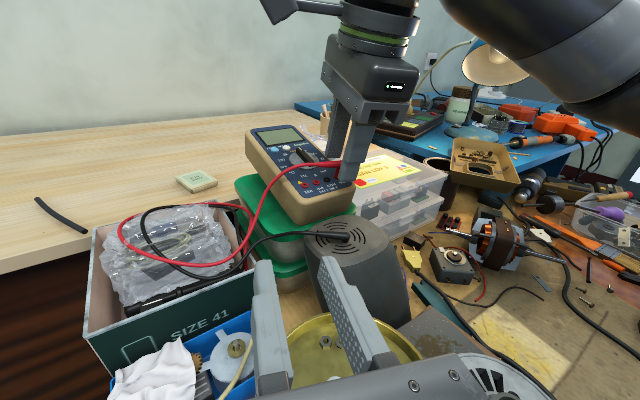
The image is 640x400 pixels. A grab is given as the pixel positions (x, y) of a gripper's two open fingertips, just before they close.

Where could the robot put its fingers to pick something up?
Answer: [[422, 257], [478, 279]]

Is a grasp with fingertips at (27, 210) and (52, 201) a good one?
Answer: No

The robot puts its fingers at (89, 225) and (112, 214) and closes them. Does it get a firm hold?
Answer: No

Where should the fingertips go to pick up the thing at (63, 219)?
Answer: [[43, 221], [68, 212]]

